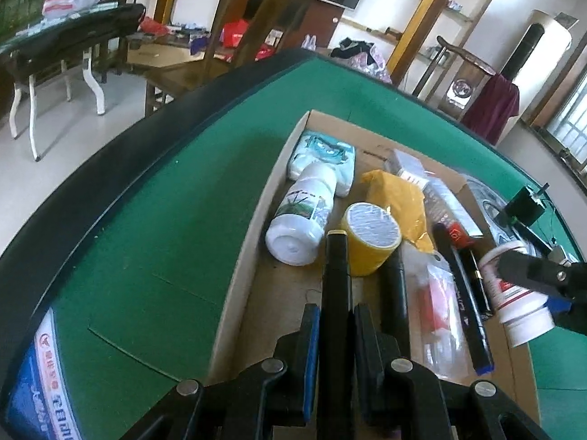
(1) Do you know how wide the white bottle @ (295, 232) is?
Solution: 2.8 centimetres
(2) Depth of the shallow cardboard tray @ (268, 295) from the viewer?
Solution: 14.9 centimetres
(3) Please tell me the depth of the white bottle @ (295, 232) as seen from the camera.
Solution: 14.5 centimetres
